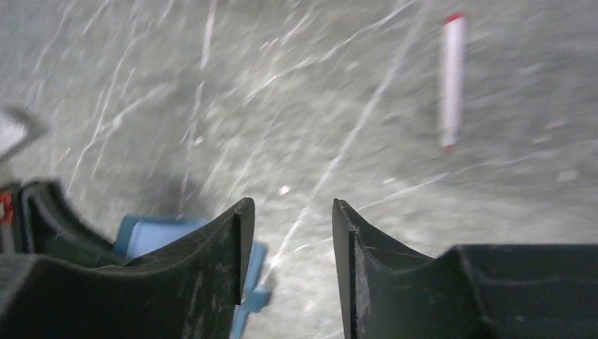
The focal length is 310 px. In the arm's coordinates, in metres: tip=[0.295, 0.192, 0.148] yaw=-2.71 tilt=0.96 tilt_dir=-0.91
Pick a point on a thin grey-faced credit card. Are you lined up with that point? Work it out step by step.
Thin grey-faced credit card: pixel (21, 127)
Spot straight below the gripper: (345, 196)
Offset right in the image: about -0.203 m
Offset up in the image: about 0.049 m
Image right, in the arm's axes = (cos(yaw), sin(yaw)) = (cos(-2.71), sin(-2.71)) = (-0.908, -0.418)
Image up, in the arm's axes = (-sin(yaw), cos(yaw)) = (0.418, -0.908)
Move = offset right * image right + offset up * image up = -0.203 * (-0.908, -0.418) + 0.049 * (0.418, -0.908) = (0.205, 0.040) m
Goal = tip + move = (0.295, 0.192) + (0.205, 0.040) = (0.500, 0.232) m
Distance to move = sqrt(0.205^2 + 0.040^2) = 0.209 m
Lined up (within 0.02 m)? 0.209 >= 0.02, so no
